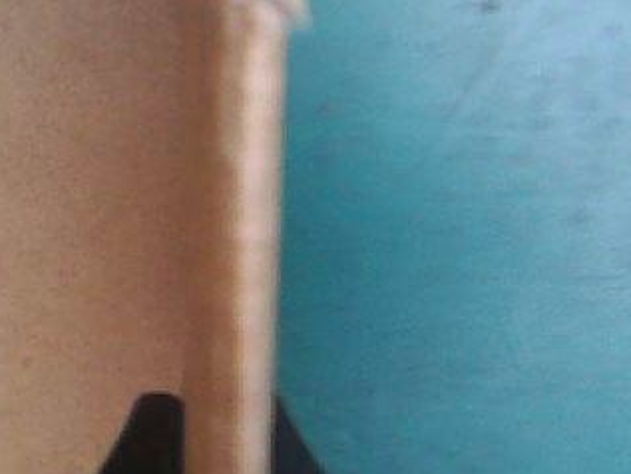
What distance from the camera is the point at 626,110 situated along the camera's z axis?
0.545ft

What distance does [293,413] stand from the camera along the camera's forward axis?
0.18 m

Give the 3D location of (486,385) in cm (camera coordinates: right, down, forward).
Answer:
(3.0, 2.6, 17.9)

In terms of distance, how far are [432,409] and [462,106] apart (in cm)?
5.4

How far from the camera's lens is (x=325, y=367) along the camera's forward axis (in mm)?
178

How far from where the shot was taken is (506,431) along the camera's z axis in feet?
0.60

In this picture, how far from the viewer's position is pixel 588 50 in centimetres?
16.3

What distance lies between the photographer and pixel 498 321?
0.18 m

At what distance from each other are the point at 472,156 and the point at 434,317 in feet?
0.10

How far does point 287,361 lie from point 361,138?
4.2 centimetres

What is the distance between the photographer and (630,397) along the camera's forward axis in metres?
0.18

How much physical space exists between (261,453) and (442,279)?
8.8cm

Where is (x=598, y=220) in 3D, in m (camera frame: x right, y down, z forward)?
(0.047, -0.003, 0.171)

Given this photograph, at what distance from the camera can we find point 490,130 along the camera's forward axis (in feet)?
0.55

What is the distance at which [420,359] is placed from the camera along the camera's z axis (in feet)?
0.58

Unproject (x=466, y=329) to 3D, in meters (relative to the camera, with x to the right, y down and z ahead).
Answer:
(0.026, 0.016, 0.176)

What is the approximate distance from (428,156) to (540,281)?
29mm
